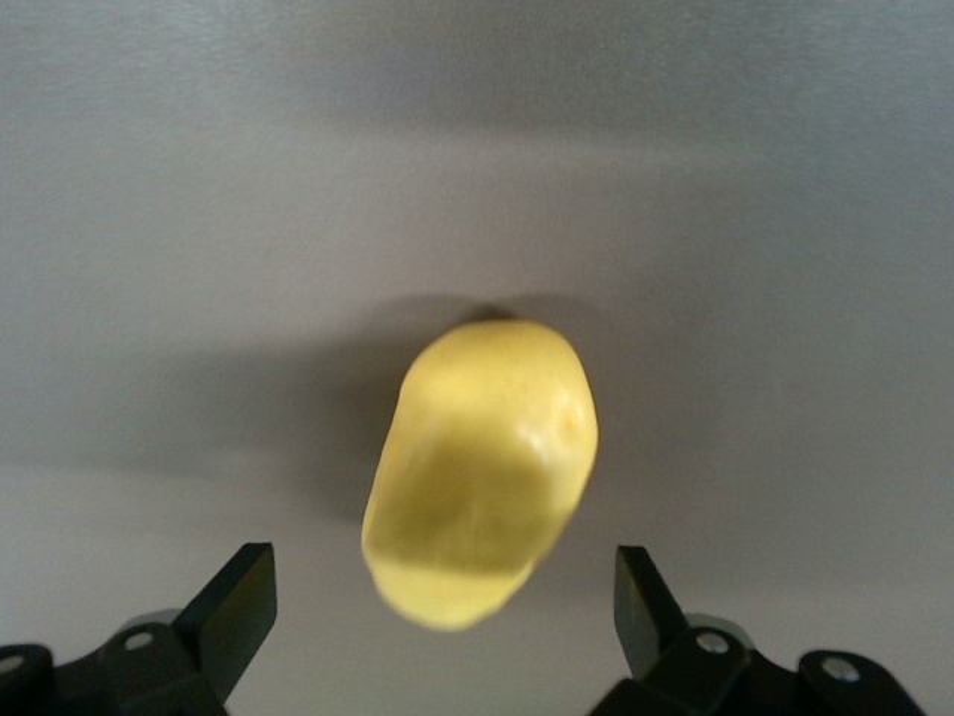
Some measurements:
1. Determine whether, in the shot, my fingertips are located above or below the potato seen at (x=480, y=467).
below
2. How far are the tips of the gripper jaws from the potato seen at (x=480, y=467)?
4.7 cm
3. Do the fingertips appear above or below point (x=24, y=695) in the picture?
above
